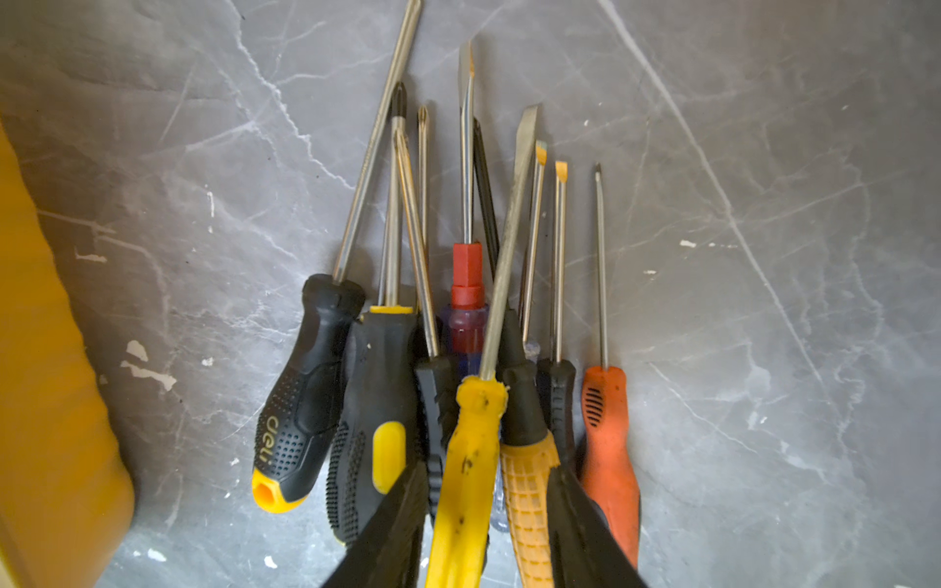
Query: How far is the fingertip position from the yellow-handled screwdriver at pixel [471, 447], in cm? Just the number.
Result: 1.0
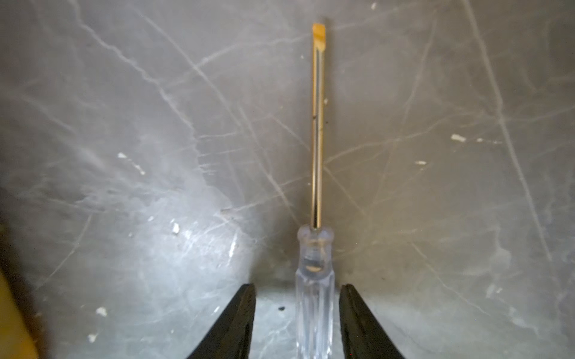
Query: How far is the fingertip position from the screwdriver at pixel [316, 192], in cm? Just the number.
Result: 4.7
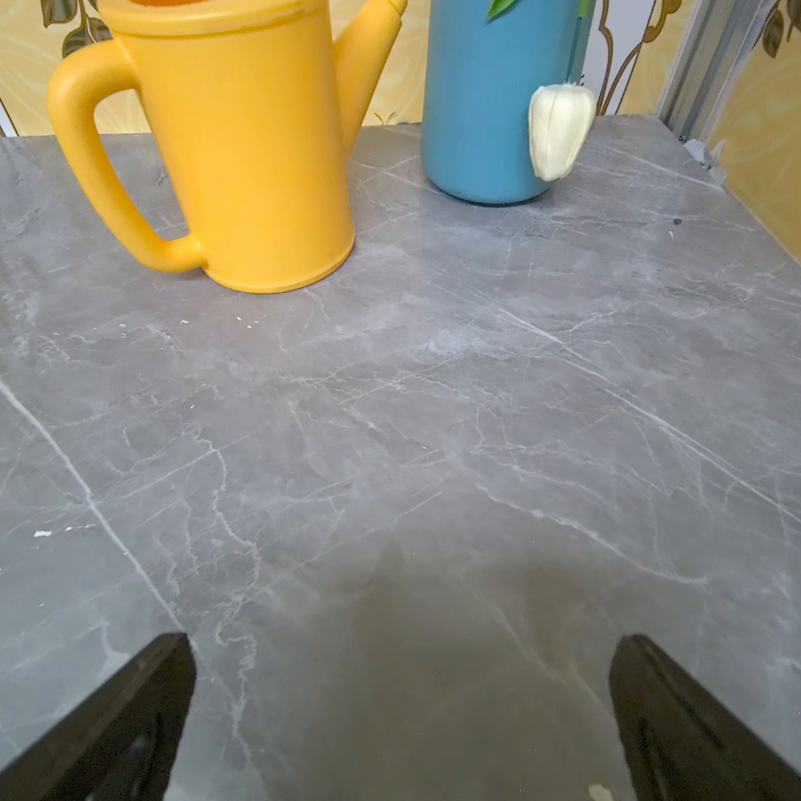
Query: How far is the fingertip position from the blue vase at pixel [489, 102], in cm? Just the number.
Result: 27.0
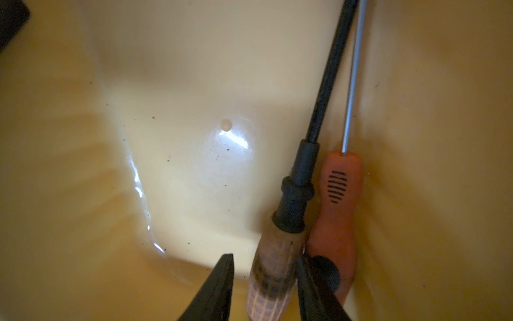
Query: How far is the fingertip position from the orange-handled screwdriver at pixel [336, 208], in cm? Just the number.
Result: 4.8
